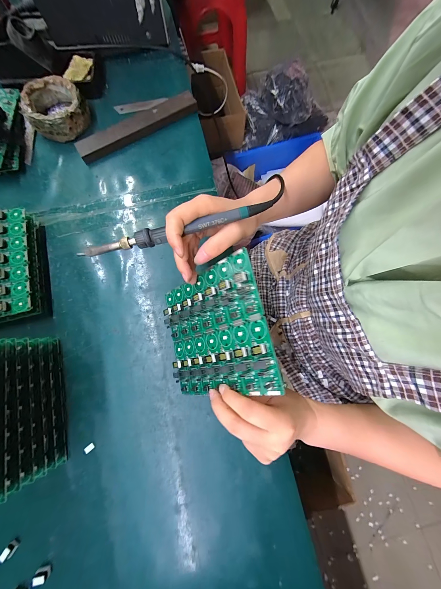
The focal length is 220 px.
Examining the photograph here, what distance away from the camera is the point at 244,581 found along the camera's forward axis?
242mm

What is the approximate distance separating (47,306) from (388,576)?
4.468ft

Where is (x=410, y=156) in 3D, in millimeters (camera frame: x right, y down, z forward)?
(152, -111, 177)

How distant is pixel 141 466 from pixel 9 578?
172 millimetres

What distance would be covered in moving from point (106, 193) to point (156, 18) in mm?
308

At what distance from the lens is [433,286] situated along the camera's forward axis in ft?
0.503

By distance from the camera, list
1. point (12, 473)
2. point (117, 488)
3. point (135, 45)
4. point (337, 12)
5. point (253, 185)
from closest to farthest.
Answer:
point (12, 473) < point (117, 488) < point (135, 45) < point (253, 185) < point (337, 12)

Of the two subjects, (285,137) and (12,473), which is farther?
(285,137)

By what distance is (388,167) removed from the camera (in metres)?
0.192

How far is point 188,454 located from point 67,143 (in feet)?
1.647

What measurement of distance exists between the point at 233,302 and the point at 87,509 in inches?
11.82

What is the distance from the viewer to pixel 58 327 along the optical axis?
0.303m

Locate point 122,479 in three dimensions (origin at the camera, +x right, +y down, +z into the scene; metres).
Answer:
(-0.119, 0.224, 0.266)

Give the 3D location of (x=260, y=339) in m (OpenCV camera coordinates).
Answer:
(0.037, 0.041, 0.203)

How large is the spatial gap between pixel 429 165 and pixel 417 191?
1.7 centimetres

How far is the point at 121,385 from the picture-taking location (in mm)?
287

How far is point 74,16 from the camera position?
0.344m

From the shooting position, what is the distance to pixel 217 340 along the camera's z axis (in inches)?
9.51

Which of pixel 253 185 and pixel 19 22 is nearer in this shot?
pixel 19 22

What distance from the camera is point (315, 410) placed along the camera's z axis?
25.4 centimetres

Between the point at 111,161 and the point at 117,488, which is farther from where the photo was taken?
the point at 111,161

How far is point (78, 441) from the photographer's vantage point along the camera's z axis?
27.2cm

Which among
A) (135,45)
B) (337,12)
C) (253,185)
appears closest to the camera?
(135,45)
